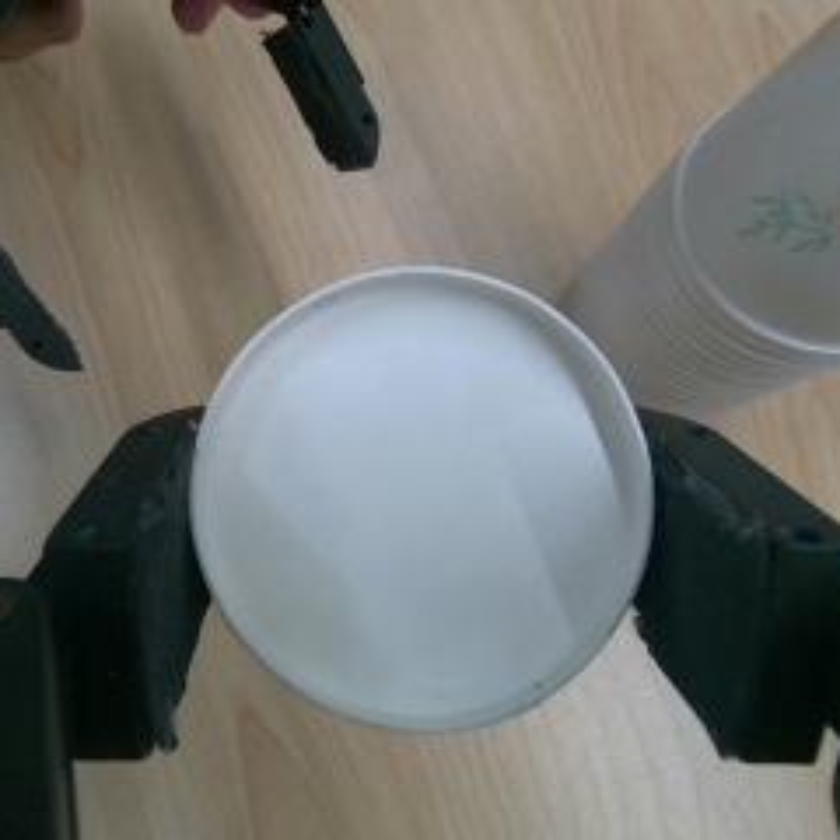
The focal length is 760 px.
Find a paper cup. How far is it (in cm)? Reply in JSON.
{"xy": [421, 474], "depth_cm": 8.9}
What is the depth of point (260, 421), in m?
0.091
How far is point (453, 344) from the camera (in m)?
0.092
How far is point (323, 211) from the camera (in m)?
0.294
